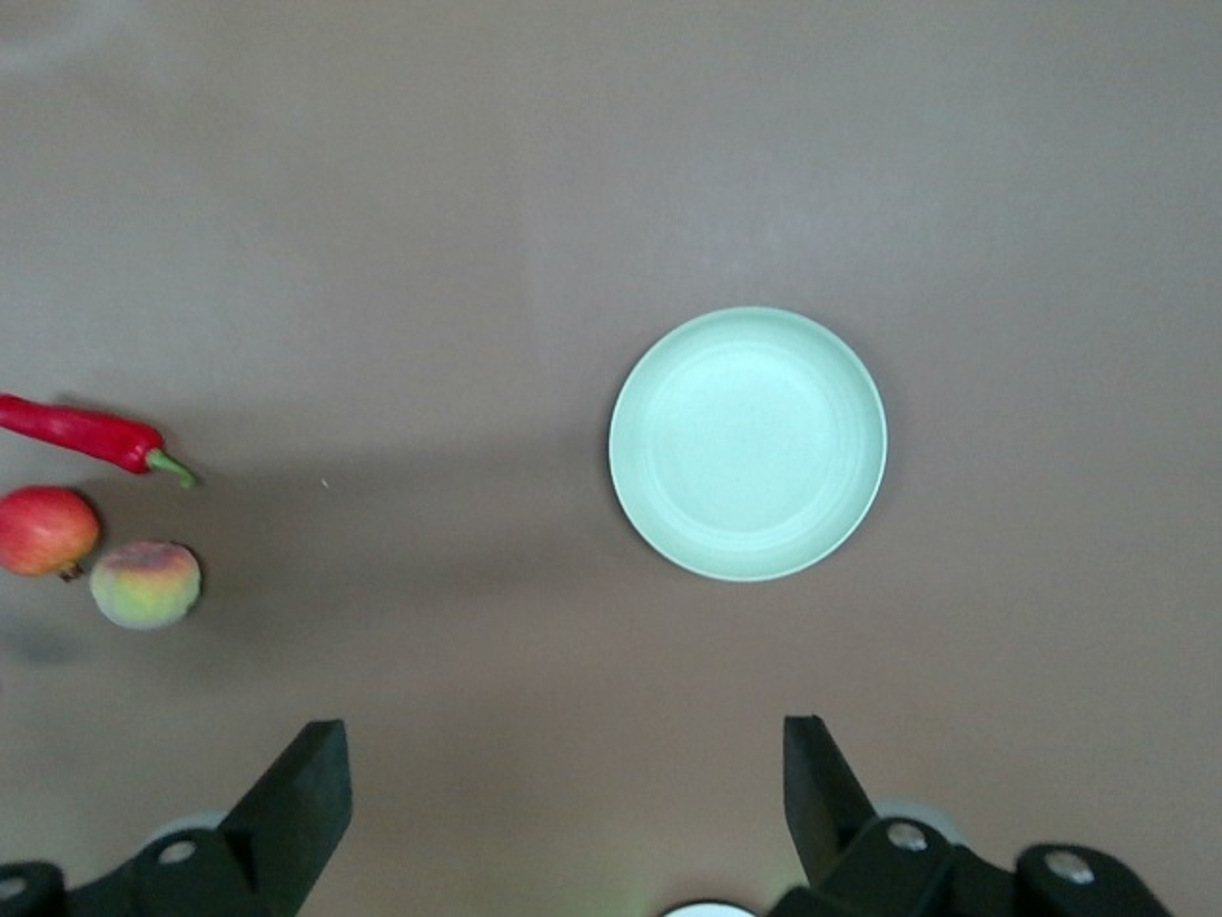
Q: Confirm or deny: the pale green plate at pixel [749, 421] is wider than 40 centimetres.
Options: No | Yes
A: No
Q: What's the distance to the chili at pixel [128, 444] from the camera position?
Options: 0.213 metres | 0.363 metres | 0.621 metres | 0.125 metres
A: 0.621 metres
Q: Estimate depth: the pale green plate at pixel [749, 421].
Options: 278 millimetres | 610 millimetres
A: 610 millimetres
